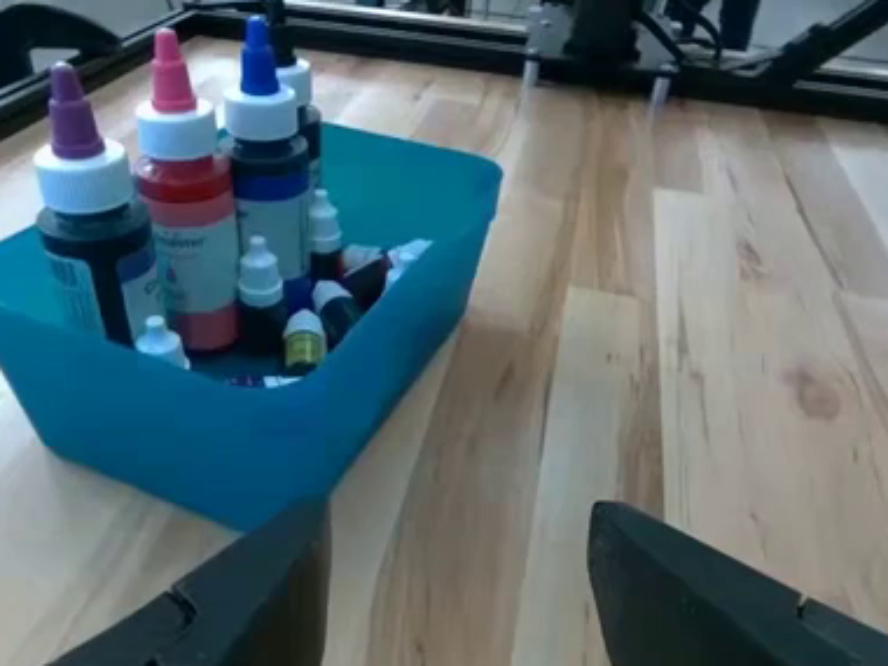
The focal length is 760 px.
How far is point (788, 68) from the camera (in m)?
0.60
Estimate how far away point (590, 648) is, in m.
0.22
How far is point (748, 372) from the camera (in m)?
0.33
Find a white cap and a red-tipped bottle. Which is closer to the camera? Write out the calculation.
White cap: pixel (262, 286), depth ~ 29.1 cm
Red-tipped bottle: pixel (183, 176), depth ~ 26.2 cm
Depths: 26.2 < 29.1
Closer to the camera: red-tipped bottle
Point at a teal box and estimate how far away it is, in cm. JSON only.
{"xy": [237, 449], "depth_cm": 21.6}
